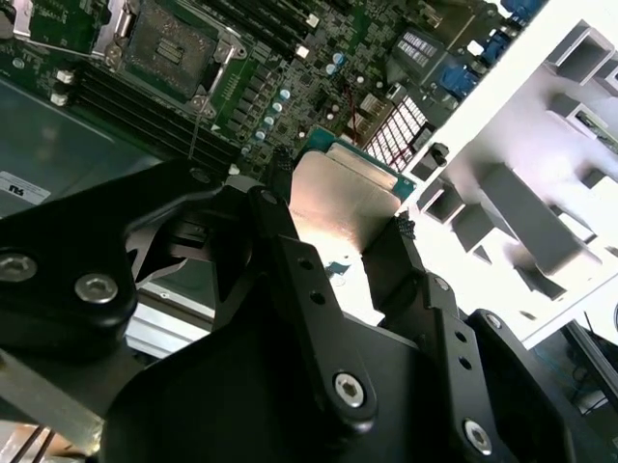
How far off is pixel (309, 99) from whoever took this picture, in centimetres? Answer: Depth: 31.4 cm.
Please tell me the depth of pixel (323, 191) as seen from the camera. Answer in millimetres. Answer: About 144 mm.
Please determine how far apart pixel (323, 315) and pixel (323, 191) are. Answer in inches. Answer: 3.0 in
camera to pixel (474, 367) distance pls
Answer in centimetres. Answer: Around 8.4 cm.
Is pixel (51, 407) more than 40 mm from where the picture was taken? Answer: Yes.
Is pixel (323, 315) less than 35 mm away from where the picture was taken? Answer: No.
